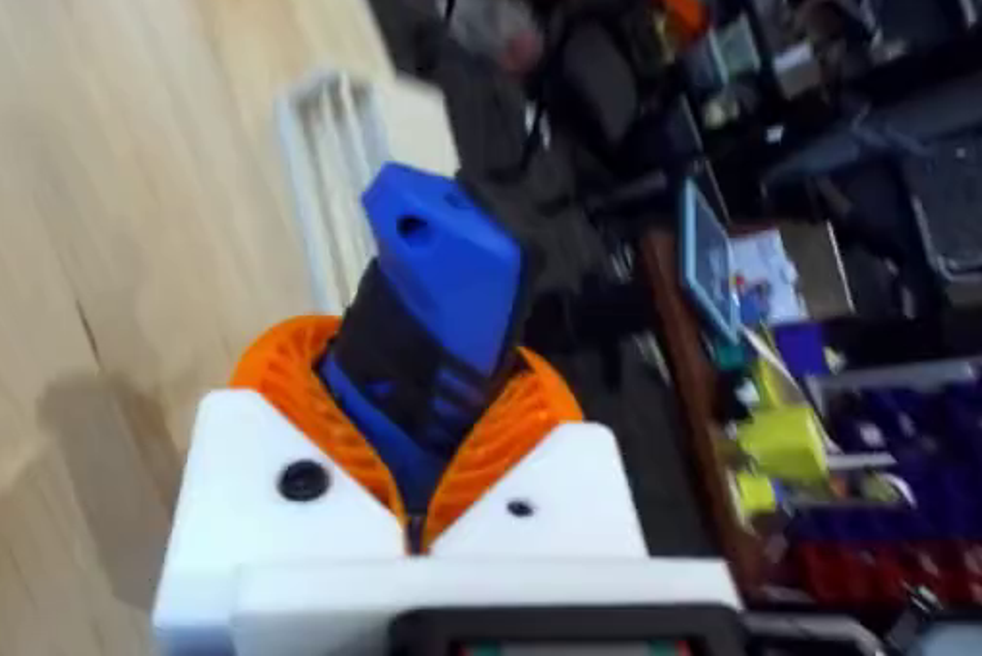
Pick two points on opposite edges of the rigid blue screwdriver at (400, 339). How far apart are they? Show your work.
Actual span ≈ 3.9 cm
Opposite edges: (342, 325), (501, 365)
Apparent span = √((501 - 342)² + (365 - 325)²) = 164 px
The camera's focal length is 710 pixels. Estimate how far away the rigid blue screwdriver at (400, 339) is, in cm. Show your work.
Distance = focal length · actual span / apparent span = 710 · 3.9 / 164 = 16.9 cm
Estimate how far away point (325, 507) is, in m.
0.122
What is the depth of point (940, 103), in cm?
295.6
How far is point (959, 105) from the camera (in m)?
2.921
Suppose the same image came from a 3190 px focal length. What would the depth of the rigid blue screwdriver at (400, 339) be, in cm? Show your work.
Distance = focal length · actual span / apparent span = 3190 · 3.9 / 164 = 75.9 cm
